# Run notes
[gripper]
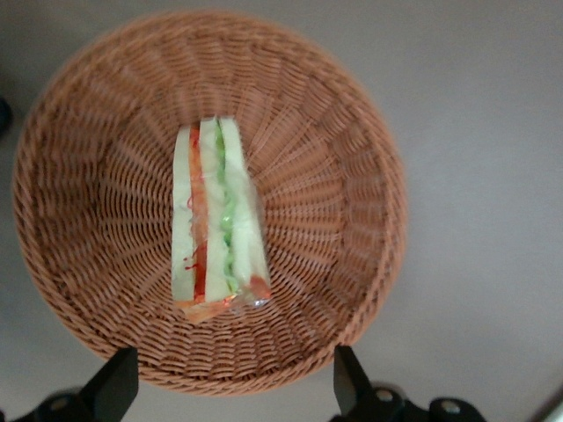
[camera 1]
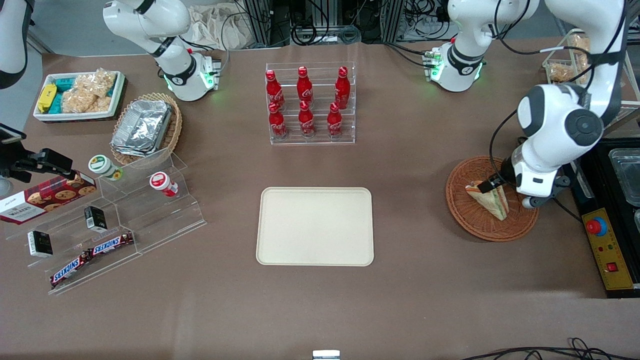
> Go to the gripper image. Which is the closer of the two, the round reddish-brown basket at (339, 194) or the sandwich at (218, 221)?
the sandwich
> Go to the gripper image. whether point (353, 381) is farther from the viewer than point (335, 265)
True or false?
false
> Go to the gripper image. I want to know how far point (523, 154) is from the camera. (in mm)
293 mm
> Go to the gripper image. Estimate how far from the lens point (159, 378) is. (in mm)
278 mm
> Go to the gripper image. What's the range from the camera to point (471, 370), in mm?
337 mm
